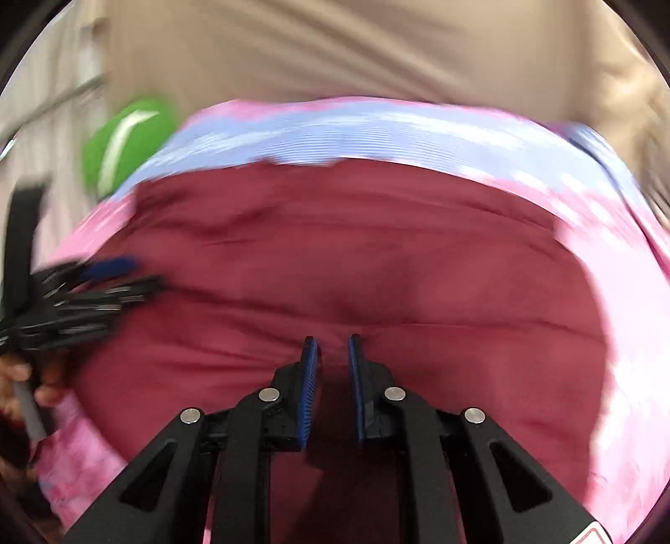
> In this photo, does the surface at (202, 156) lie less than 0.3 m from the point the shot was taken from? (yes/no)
No.
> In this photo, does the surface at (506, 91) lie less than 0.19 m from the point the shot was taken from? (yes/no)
No.
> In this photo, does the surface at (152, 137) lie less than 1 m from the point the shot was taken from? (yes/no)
Yes.
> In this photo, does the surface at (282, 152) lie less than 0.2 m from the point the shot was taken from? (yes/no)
No.
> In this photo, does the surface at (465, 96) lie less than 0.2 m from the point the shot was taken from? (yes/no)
No.
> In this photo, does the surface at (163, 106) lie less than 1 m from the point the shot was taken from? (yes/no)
Yes.
